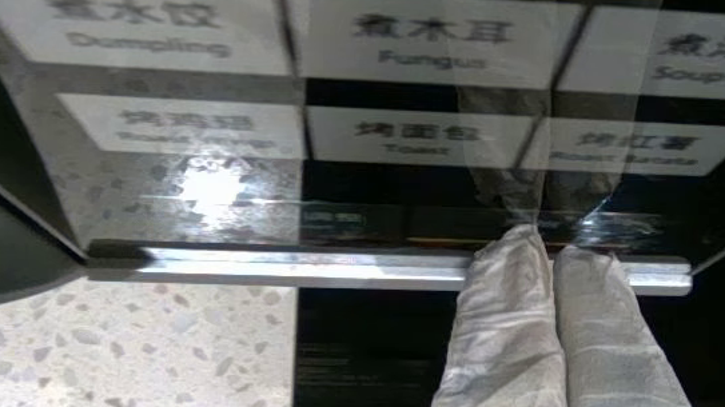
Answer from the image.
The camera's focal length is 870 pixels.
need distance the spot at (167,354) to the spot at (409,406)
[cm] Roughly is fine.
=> 5 centimeters.
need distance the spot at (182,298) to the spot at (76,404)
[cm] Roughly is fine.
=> 3 centimeters.
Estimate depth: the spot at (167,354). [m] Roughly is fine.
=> 0.18 meters.
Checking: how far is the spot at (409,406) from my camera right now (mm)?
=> 172 millimeters.
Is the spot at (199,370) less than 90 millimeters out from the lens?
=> No.
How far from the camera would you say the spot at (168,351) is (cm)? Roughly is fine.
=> 18 centimeters.
